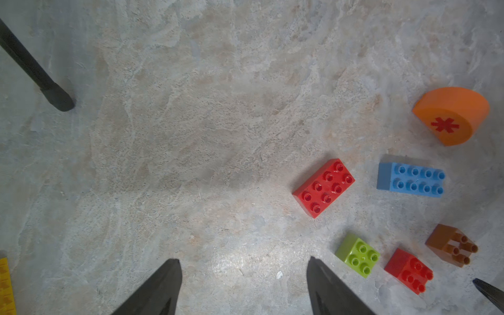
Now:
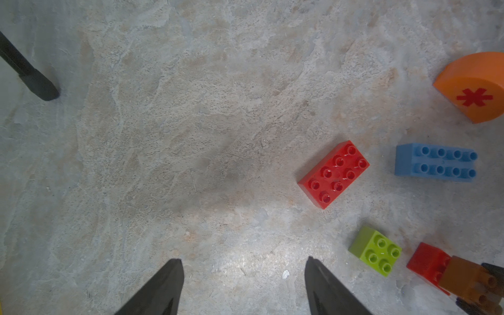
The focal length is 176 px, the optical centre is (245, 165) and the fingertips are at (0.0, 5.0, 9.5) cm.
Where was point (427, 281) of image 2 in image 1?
[400, 281]
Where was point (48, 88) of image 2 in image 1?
[66, 100]
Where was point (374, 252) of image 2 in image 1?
[356, 257]
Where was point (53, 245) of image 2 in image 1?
[65, 245]
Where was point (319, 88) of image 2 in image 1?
[313, 110]
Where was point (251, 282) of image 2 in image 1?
[248, 281]
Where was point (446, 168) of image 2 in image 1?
[419, 185]
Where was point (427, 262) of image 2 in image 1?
[401, 265]
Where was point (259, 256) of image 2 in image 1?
[256, 259]
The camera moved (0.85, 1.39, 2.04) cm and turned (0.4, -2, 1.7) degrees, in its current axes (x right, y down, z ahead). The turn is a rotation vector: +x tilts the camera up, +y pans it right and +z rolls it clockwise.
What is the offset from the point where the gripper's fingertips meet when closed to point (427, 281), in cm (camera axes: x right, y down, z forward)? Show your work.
Match in image 1: (400, 281)
Lens distortion: small
With the camera's turn undone = (400, 281) rotated by (-0.4, 2, -1.7) degrees = (416, 282)
Shift in x = 416 − 427 = -11 px
Pixels from centre = 416 − 245 = 171 px
Depth = (focal length × move right − pixels from centre × move ahead) / shift = (176 × 0.85 − 171 × 2.04) / (-11) = (149.6 − 348.84) / (-11) = -199.24 / (-11) = 18.1 cm
Right of the camera ≈ 18.9 cm
Down from the camera ≈ 11.1 cm
Offset = (right, down, depth) − fingertips = (18.9, 11.1, 18.1) − (0.0, 5.0, 9.5) = (18.9, 6.1, 8.6) cm
Between the fingers? no
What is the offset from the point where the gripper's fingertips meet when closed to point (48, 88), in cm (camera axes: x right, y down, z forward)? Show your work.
Match in image 1: (66, 100)
Lens distortion: small
With the camera's turn undone = (66, 100) rotated by (-0.4, 2, -1.7) degrees = (77, 109)
Shift in x = 77 − 48 = 29 px
Pixels from centre = 77 − 245 = -168 px
Depth = (focal length × move right − pixels from centre × move ahead) / shift = (176 × 0.85 − (-168) × 2.04) / 29 = (149.6 − (-342.72)) / 29 = 492.32 / 29 = 17.0 cm
Right of the camera ≈ -19.0 cm
Down from the camera ≈ -7.1 cm
Offset = (right, down, depth) − fingertips = (-19.0, -7.1, 17.0) − (0.0, 5.0, 9.5) = (-19.0, -12.1, 7.5) cm
Between the fingers? no
